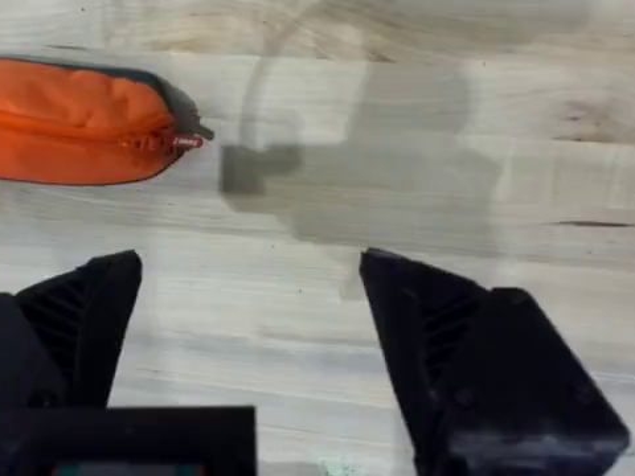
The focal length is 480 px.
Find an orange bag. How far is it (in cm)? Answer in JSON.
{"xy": [5, 118], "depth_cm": 29.4}
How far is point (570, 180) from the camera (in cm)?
34.2
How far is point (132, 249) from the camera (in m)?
0.40
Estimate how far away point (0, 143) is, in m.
0.31
